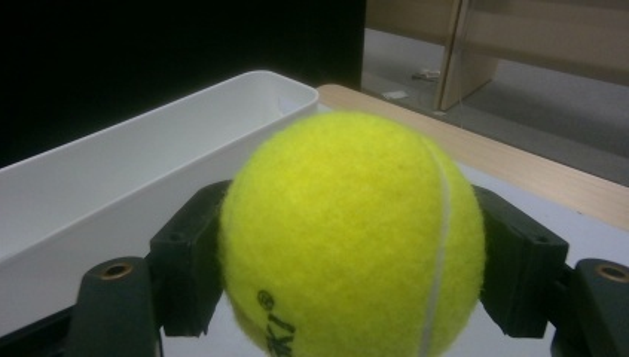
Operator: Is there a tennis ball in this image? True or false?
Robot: True.
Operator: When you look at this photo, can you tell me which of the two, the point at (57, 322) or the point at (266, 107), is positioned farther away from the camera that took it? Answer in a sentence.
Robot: The point at (266, 107) is the more distant one.
